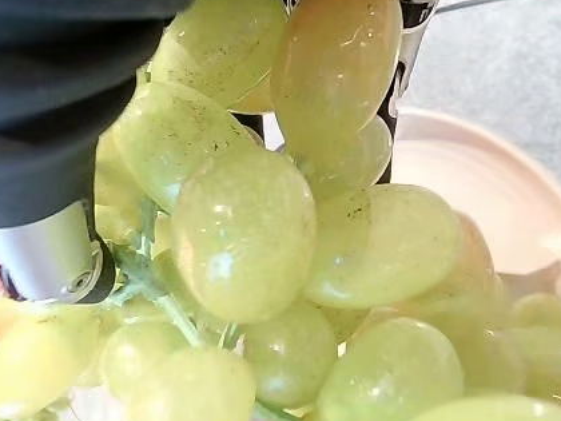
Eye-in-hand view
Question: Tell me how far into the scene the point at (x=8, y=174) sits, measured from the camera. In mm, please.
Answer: 59 mm

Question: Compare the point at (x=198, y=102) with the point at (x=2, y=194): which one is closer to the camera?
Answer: The point at (x=2, y=194)

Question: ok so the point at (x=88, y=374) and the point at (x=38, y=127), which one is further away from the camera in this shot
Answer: The point at (x=88, y=374)

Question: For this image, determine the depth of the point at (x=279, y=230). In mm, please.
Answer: 75 mm

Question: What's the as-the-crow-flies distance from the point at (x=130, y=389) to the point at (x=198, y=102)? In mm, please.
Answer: 64 mm

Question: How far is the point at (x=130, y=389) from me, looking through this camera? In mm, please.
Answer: 94 mm

